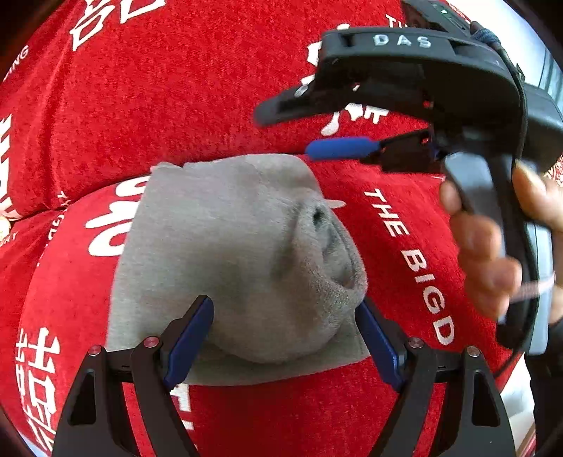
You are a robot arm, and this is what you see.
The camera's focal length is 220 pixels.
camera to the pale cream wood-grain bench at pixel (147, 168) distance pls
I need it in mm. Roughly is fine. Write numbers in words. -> no pale cream wood-grain bench in this image
How far away from the viewer does the surface at (185, 152) sit (mm)? Roughly is fine. Write numbers in words. -> three hundred thirteen millimetres
Need depth of the surface at (344, 179) from the camera. I need it in mm. Roughly is fine. Write numbers in words. -> three hundred thirty-eight millimetres
Where in the image can you see a red sofa cover? -> (217, 105)
